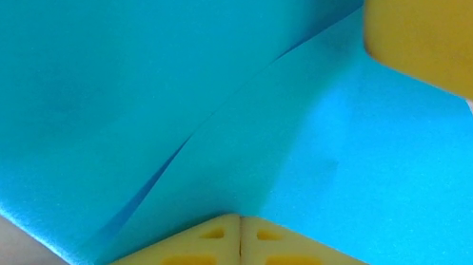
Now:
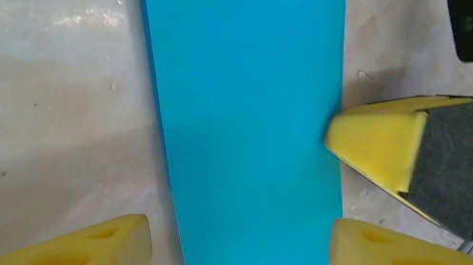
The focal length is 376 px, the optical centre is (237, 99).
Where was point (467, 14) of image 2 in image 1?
out of view
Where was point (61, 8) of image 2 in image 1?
out of view
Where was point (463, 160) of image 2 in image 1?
out of view
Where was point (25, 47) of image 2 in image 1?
out of view
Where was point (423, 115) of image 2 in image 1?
out of view
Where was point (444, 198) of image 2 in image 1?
out of view
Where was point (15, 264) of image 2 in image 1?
on the gripper
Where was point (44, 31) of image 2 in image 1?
out of view
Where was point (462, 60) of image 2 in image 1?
out of view
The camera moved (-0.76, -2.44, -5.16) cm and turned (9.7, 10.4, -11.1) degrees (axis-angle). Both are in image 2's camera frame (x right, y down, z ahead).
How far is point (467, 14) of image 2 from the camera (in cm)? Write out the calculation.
Match in image 1: out of view, so can't triangulate
Depth ≈ 19.2 cm
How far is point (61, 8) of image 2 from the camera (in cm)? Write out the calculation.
Match in image 1: out of view, so can't triangulate
Depth ≈ 8.9 cm
